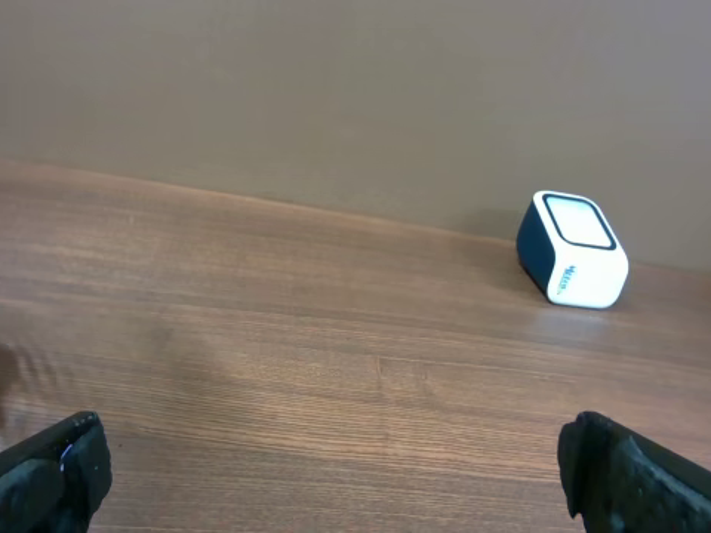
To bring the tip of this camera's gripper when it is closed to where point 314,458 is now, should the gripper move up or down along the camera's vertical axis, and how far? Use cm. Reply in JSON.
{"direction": "down", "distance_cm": 8.4}

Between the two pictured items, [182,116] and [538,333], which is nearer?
[538,333]

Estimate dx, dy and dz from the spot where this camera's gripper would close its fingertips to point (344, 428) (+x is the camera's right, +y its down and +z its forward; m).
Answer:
(-0.004, 0.074, 0.225)

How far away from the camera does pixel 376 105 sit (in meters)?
0.563

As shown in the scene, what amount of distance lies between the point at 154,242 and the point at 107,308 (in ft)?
0.375

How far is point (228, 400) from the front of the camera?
1.047 ft

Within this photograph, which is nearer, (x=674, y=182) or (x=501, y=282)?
(x=501, y=282)

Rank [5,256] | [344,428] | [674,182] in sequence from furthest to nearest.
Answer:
[674,182], [5,256], [344,428]

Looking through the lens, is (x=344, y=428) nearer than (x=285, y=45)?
Yes

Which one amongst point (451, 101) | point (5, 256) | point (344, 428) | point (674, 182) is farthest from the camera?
point (674, 182)

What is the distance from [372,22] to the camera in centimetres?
51.7

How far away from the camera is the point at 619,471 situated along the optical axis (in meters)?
0.081

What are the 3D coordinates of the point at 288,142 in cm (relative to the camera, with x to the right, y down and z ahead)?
(-8.2, -14.9, 58.0)

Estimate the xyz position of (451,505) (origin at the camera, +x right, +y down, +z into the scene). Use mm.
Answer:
(57, 142, 286)

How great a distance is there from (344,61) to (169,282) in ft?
1.014

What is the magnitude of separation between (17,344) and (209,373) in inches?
5.22

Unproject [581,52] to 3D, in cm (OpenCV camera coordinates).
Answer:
(25.3, -24.0, 54.4)

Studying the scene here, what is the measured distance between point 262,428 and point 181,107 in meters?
0.406

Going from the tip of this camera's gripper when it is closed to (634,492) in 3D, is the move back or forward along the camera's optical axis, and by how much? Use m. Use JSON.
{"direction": "back", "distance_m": 0.018}

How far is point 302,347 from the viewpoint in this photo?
1.252 feet

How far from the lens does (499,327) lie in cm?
46.4

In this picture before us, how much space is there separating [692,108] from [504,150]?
226 millimetres

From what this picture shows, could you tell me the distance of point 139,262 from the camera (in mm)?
435

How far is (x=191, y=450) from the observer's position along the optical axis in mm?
280

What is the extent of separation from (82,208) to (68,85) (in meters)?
0.152

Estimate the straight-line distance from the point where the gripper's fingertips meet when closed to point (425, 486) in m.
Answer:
0.227

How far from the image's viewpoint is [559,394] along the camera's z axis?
0.396 m
